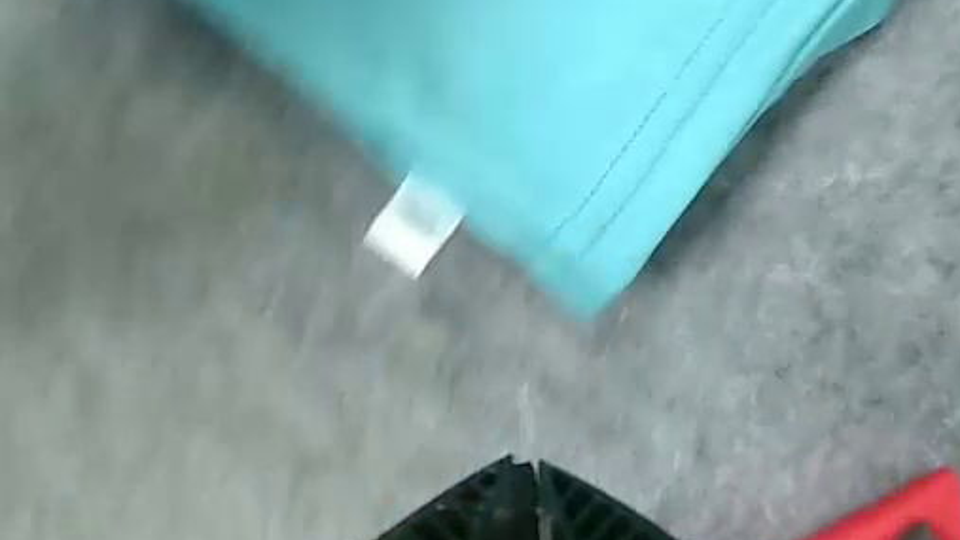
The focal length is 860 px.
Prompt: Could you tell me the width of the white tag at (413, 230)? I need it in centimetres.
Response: 1.6 centimetres

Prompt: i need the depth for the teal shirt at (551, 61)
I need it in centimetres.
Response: 19.3 centimetres

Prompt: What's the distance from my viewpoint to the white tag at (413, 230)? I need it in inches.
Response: 8.0 inches

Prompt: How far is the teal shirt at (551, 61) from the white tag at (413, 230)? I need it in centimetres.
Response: 5.0 centimetres

